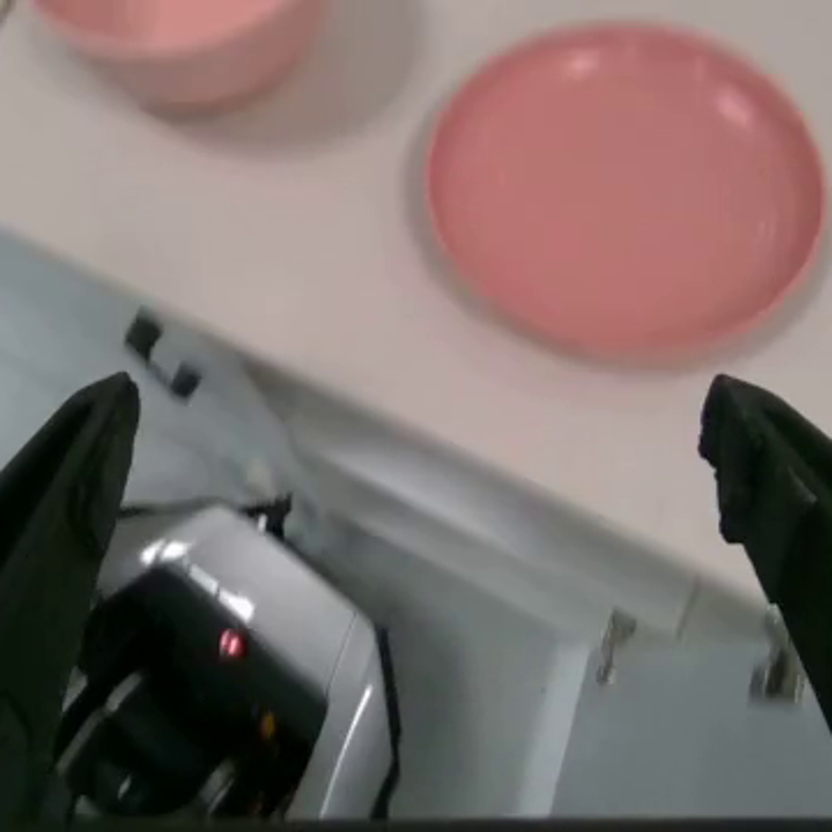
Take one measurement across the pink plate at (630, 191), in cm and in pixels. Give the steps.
Physical span ≈ 16.7 cm
Opposite edges: (428, 191), (823, 191)
Span in the image = 823 - 428 = 395 px
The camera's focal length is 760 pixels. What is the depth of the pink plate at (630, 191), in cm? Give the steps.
Distance = focal length * physical span / span in the image = 760 * 16.7 / 395 = 32.1 cm
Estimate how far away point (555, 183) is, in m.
0.35
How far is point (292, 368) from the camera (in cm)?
33.4
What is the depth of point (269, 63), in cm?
33.4
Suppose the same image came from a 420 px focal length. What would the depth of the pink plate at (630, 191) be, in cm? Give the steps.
Distance = focal length * physical span / span in the image = 420 * 16.7 / 395 = 17.8 cm
